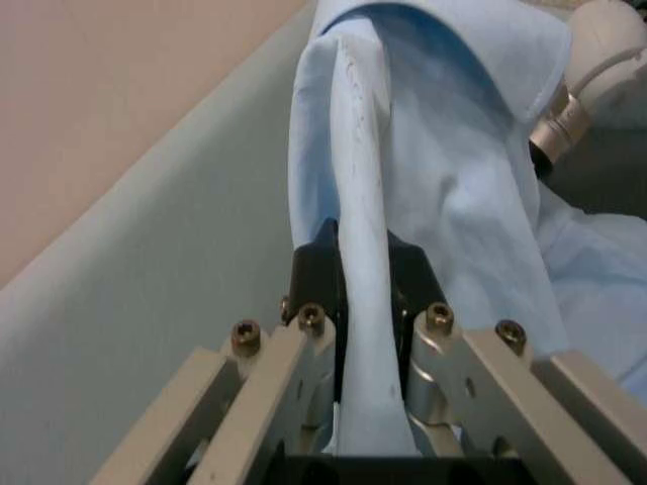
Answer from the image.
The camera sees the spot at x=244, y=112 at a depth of 62.0 centimeters.
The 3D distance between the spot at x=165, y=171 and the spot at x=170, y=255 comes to 10.7 centimeters.
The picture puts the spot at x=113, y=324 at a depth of 50.0 centimeters.
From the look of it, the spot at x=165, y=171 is 55.4 centimeters from the camera.
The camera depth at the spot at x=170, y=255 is 55.1 centimeters.
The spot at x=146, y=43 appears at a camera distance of 61.4 centimeters.
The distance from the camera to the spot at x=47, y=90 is 52.2 centimeters.
